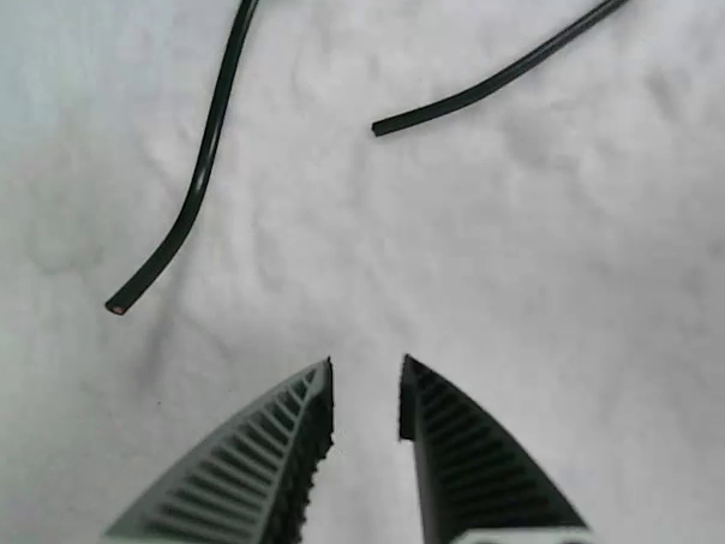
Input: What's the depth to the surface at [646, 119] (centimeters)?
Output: ~14.1 cm
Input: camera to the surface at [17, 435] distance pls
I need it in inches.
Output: ~6.9 in
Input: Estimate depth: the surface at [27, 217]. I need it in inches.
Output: ~6.8 in
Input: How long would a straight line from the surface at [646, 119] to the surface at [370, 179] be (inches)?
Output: ~2.9 in
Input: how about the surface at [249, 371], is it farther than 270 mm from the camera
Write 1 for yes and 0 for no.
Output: 0
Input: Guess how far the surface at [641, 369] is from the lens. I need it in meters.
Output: ~0.144 m
